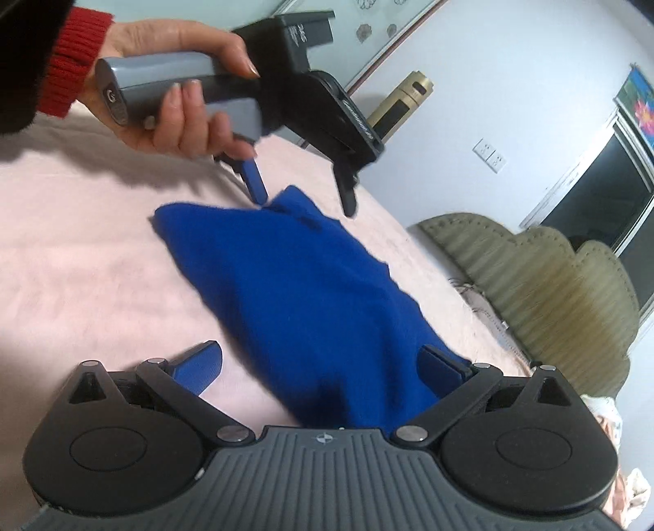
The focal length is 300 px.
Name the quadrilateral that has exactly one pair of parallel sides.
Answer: A trapezoid (or trapezium)
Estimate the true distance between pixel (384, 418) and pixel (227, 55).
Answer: Approximately 24.8 cm.
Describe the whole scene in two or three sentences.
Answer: A blue cloth lies on a bed with a pale pink cover, and a person's hand holds a grey and black gripper above it. Another gripper with dark jaws fills the bottom of the view. Behind the bed are a green scalloped headboard, a white wall and a gold cylindrical object, all seen at a tilt.
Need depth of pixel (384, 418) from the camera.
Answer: 17.8 cm, roughly.
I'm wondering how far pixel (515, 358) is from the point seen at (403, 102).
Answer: Close to 107.5 cm.
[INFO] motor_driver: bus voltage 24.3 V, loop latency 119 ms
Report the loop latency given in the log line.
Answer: The loop latency is 119 ms.
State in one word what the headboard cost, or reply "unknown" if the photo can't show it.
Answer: Unknown
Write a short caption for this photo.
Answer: Two grippers reach toward a blue cloth on a pale pink bed.
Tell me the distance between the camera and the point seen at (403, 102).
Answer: The point seen at (403, 102) sits about 112.5 cm away.
